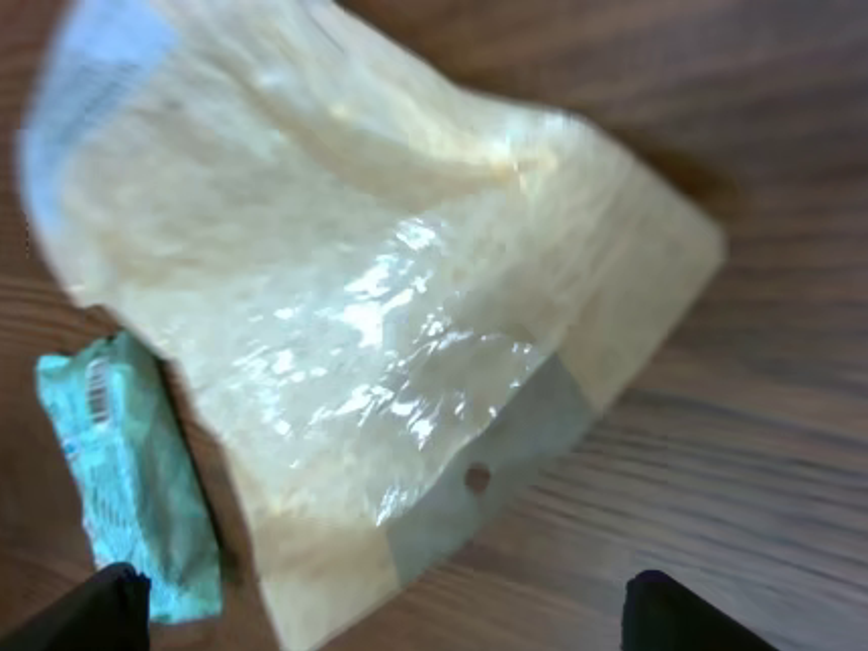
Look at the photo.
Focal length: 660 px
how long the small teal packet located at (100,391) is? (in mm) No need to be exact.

about 120 mm

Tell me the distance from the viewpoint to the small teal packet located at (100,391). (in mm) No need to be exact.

about 260 mm

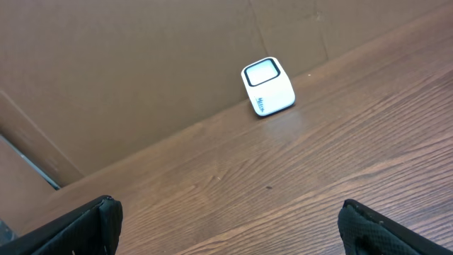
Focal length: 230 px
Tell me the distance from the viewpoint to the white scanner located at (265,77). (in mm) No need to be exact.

about 490 mm

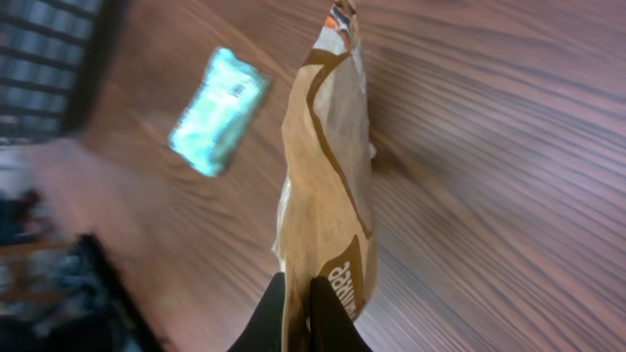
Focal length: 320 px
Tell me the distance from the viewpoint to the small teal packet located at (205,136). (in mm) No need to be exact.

about 330 mm

